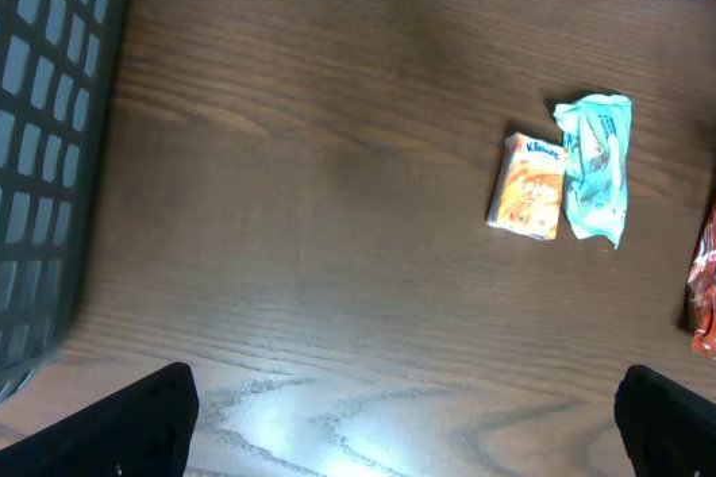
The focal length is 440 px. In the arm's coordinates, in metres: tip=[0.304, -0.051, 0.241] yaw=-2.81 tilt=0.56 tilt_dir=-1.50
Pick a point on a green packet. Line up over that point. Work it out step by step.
Green packet: pixel (593, 119)
Where the gripper would land: (352, 304)
Offset right in the picture ≈ 0.180 m
Offset up in the picture ≈ 0.143 m
Picture right, in the arm's axes = (cos(yaw), sin(yaw)) = (cos(-2.81), sin(-2.81)) = (-0.946, -0.326)
Picture up, in the arm's axes = (-sin(yaw), cos(yaw)) = (0.326, -0.946)
Move = offset right × picture right + offset up × picture up = 0.180 × (-0.946, -0.326) + 0.143 × (0.326, -0.946) = (-0.124, -0.194) m
Goal = tip + move = (0.304, -0.051) + (-0.124, -0.194) = (0.180, -0.245) m
Length of the move = √((-0.124)² + (-0.194)²) = 0.230 m
Lined up to begin with (within 0.02 m)? 0.230 ≥ 0.02, so no
